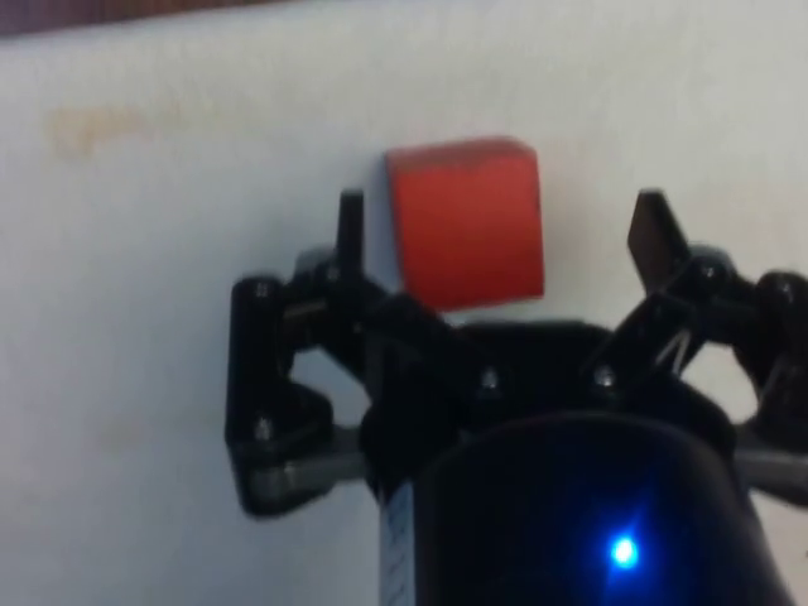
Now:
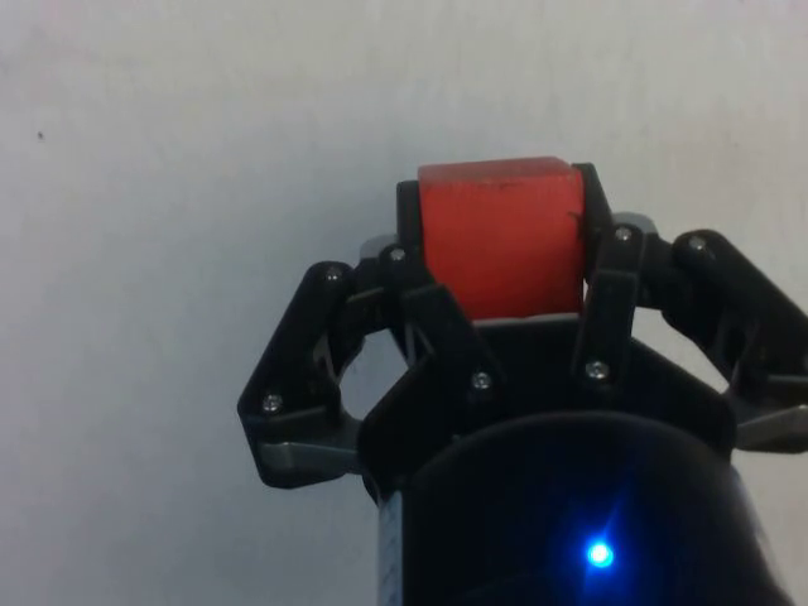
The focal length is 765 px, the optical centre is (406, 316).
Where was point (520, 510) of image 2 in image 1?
on the gripper
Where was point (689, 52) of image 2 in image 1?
hidden
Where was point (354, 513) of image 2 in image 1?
out of view
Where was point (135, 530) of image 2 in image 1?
out of view
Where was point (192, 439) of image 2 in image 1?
out of view
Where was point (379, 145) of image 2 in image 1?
out of view
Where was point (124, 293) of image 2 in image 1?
out of view
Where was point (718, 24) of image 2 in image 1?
hidden
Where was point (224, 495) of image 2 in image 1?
out of view
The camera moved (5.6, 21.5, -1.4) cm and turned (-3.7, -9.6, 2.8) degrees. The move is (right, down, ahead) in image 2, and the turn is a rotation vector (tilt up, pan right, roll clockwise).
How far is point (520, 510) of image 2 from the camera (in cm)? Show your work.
Same point in image 1: it moves with the camera, so can't triangulate
Depth ~ 11.3 cm
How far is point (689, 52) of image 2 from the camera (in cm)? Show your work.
Same point in image 1: hidden, so can't triangulate
Depth ~ 36.3 cm
